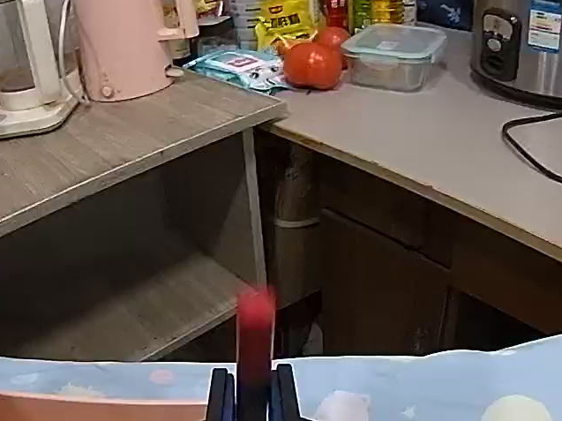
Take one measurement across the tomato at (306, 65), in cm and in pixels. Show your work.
Actual size ~ 9.4 cm
Edges: (283, 65), (342, 65)
Apparent size = 342 - 283 = 59 px
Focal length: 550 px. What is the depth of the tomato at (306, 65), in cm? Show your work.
Depth = focal length * actual size / apparent size = 550 * 9.4 / 59 = 87.6 cm
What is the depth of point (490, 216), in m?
0.527
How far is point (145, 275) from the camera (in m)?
1.014
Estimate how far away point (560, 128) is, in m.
0.682
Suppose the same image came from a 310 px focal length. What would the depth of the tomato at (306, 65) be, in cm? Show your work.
Depth = focal length * actual size / apparent size = 310 * 9.4 / 59 = 49.4 cm
